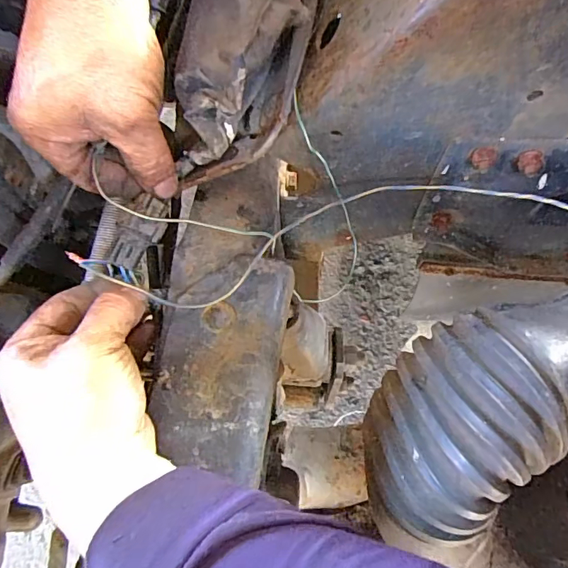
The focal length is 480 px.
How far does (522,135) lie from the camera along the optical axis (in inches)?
11.97

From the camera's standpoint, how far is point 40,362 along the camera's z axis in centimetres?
24.9

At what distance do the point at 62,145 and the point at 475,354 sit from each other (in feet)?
0.879

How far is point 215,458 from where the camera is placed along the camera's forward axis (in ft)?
0.927

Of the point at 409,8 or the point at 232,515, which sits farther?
the point at 409,8

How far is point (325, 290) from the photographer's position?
98.4cm

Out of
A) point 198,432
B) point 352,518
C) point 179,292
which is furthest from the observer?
point 352,518

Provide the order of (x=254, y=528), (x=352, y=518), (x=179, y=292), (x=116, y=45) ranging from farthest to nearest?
(x=352, y=518) → (x=179, y=292) → (x=116, y=45) → (x=254, y=528)

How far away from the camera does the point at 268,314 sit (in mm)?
317

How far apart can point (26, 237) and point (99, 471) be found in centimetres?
18.3

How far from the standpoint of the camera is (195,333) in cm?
30.8

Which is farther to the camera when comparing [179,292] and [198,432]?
[179,292]

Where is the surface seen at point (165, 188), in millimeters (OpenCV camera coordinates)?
(-73, -59, 296)

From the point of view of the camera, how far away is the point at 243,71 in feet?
0.874

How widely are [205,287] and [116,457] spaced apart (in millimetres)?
121

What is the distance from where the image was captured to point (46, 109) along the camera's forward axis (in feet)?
0.811

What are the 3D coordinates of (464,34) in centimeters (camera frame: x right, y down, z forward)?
(9.2, -12.8, 24.2)

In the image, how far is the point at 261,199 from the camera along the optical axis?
1.155ft

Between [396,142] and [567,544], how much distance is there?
0.952ft

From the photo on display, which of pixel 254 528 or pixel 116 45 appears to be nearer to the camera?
pixel 254 528

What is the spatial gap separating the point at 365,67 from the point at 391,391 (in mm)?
212

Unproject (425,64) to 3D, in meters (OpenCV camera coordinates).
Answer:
(0.078, -0.121, 0.261)

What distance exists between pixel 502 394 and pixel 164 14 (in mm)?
310
